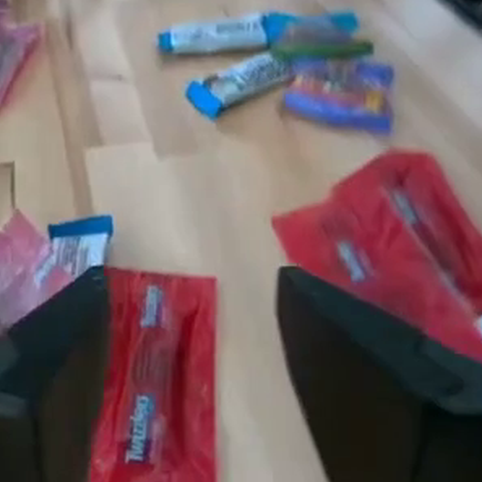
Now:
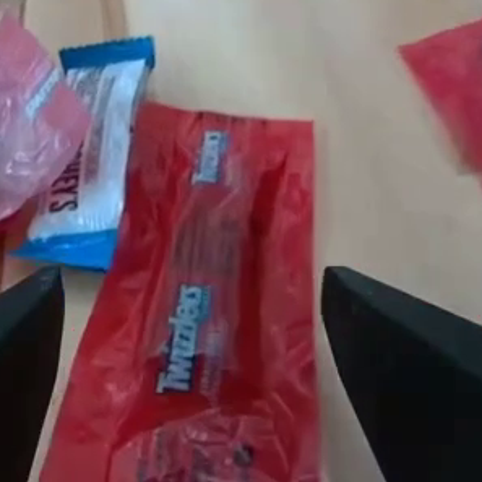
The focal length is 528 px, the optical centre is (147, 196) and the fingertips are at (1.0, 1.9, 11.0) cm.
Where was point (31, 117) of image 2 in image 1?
[38, 286]
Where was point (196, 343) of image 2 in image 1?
[146, 431]
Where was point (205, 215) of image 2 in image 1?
[149, 346]
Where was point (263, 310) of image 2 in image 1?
[186, 408]
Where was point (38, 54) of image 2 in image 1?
[40, 242]
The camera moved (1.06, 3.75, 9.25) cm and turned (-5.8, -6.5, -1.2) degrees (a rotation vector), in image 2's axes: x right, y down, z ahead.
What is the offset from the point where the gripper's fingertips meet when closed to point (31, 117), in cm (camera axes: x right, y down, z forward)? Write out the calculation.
In image 1: (38, 286)
Lens distortion: small
With the camera's turn undone = (38, 286) rotated by (5.8, 6.5, 1.2) degrees = (99, 229)
Disparity in y = 229 - 117 = 112 px
Pixels from centre = 229 - 196 = 33 px
Depth = (focal length * move down - pixels from centre * move ahead) / disparity = (528 * 3.75 - 33 * 9.25) / 112 = (1980 - 305.25) / 112 = 1674.75 / 112 = 15.0 cm
Right of the camera = (x - centre x) * depth / focal length = (31 - 147) * 15.0 / 528 = -3.3 cm
Down from the camera = (y - centre y) * depth / focal length = (117 - 196) * 15.0 / 528 = -2.2 cm
From the fingertips = (right, down, depth) - fingertips = (-3.3, -2.2, 15.0) - (1.0, 1.9, 11.0) = (-4.3, -4.1, 4.0) cm
Is that point where the fingertips would close? no
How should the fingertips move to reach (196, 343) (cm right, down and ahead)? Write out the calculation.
In image 1: (146, 431)
Lens distortion: small, but the shift is too small to rely on once the turn is undone
Depth by eye: about 11.9 cm
Right of the camera = (x - centre x) * depth / focal length = (196 - 147) * 11.9 / 528 = 1.1 cm
Down from the camera = (y - centre y) * depth / focal length = (343 - 196) * 11.9 / 528 = 3.3 cm
From the fingertips = (right, down, depth) - fingertips = (1.1, 3.3, 11.9) - (1.0, 1.9, 11.0) = (0.1, 1.4, 0.9) cm
Is that point where the fingertips would close? maybe
